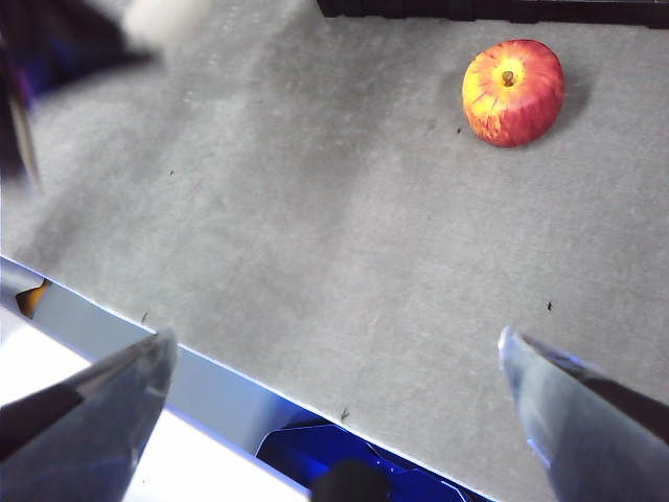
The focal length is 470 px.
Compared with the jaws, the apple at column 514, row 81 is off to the right.
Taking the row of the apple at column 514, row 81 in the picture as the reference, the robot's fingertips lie below it.
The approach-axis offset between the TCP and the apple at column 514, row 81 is 0.233 meters.
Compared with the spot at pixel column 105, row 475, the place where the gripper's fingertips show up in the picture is higher.
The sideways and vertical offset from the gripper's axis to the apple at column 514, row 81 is 0.120 meters to the right and 0.063 meters up.
